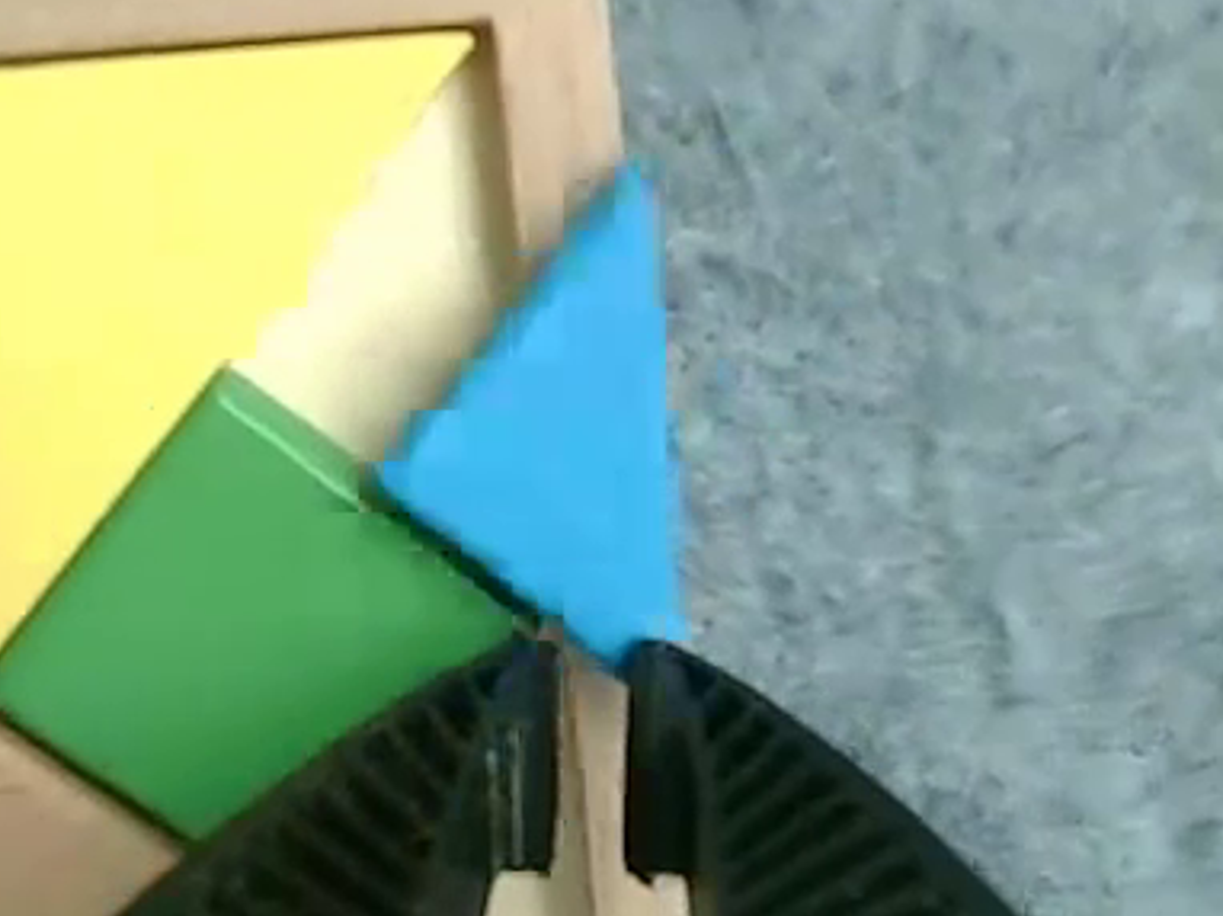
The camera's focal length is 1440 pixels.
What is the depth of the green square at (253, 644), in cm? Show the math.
Real size ≈ 3.5 cm
Edges: (129, 802), (367, 501)
Size in the image = √((367 - 129)² + (802 - 501)²) = 384 px
Distance from the camera = focal length × real size / size in the image = 1440 × 3.5 / 384 = 13.1 cm
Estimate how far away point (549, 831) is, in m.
0.12
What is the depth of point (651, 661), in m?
0.12
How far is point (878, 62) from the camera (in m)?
0.13
